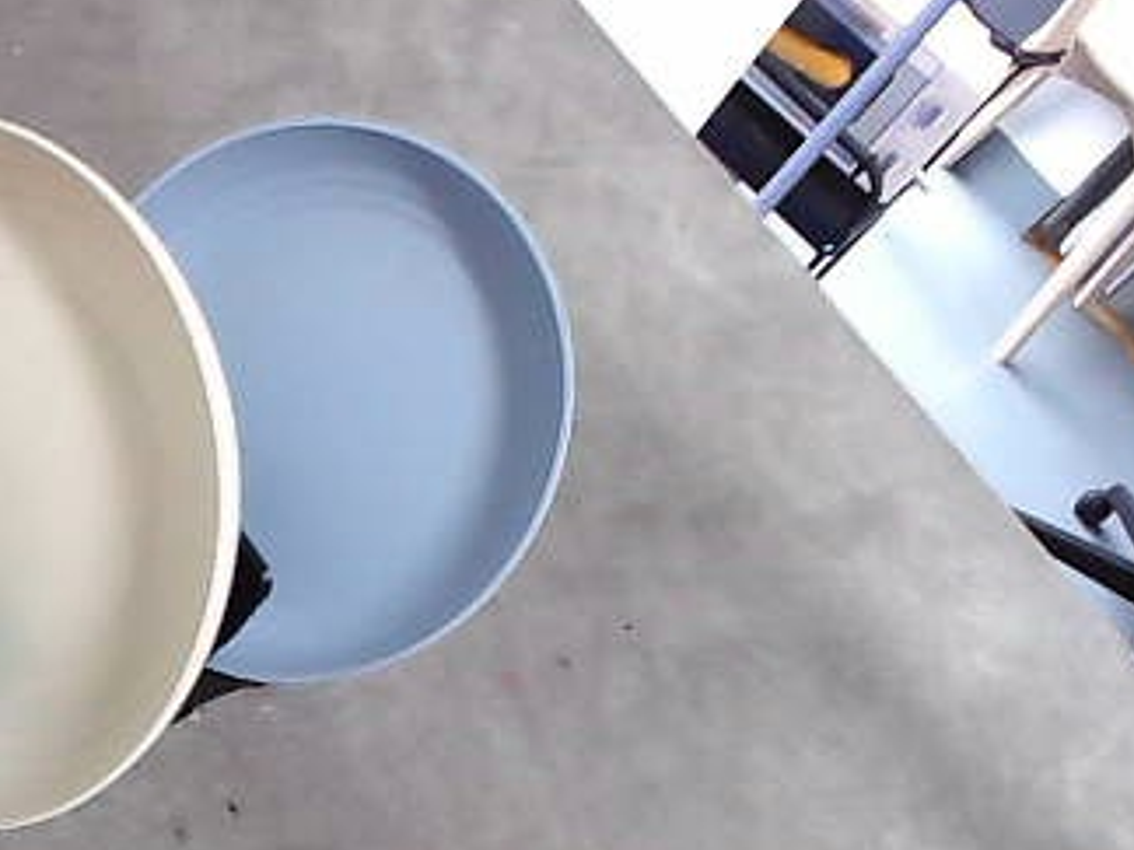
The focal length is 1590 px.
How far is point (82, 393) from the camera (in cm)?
44.9
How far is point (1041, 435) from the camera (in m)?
2.836
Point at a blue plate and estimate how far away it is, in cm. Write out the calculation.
Location: (383, 302)
Edge pixels: (331, 119), (416, 648)
Span in pixels = sqrt((416 - 331)**2 + (648 - 119)**2) = 536 px
Real span ~ 18.8 cm
Distance = focal length * real span / span in pixels = 1590 * 18.8 / 536 = 55.8 cm
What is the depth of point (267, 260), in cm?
57.9
